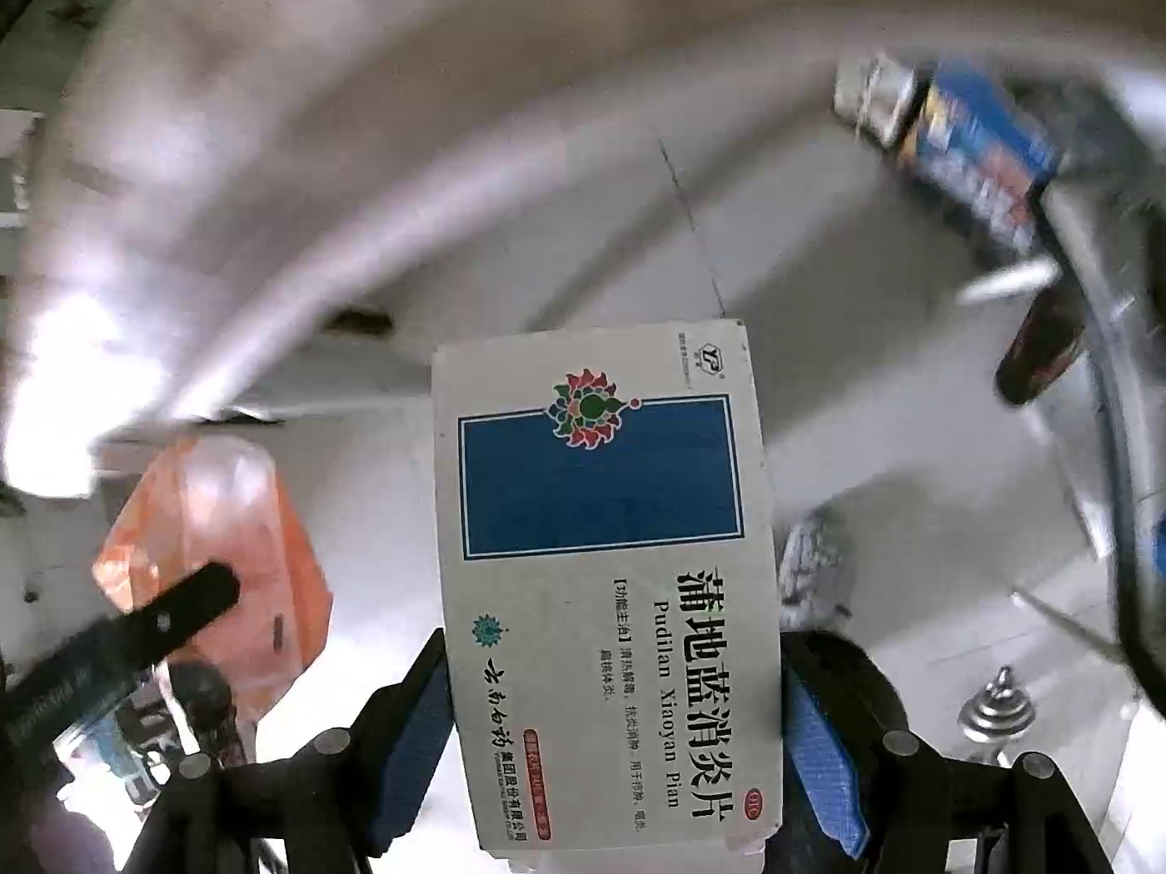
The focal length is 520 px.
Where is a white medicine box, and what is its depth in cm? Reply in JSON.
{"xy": [606, 571], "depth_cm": 10.1}
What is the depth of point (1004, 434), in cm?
61.1
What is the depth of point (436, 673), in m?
0.09
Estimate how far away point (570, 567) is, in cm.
10.1
